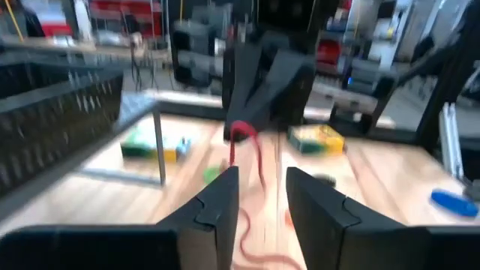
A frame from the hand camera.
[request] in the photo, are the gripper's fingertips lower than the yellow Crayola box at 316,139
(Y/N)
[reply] Y.
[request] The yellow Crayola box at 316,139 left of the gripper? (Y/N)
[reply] N.
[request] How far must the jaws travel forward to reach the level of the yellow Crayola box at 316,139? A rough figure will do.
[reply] Close to 0.37 m.
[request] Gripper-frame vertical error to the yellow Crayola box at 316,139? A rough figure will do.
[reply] Move 0.12 m down.
